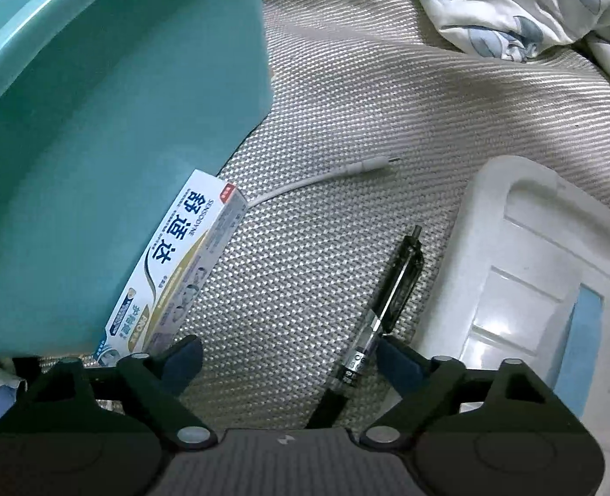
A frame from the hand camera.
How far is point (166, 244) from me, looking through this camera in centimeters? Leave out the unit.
15.5

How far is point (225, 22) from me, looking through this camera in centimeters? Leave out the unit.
11.9

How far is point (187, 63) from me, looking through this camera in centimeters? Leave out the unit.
11.5

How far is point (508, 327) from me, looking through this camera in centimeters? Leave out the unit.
13.6

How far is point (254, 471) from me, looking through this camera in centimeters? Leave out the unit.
4.7

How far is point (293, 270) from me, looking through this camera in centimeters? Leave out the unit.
17.1

